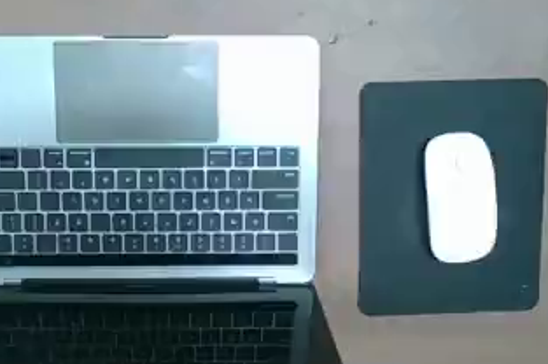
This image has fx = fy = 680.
Query: Which direction, right or left from the camera's perspective, does the white mouse travel if someone pushes it directly toward the laptop?
Result: left
Query: If motion from the laptop's position to the white mouse's position continued one more equal step, would it end up to the right or left of the white mouse?
Result: right
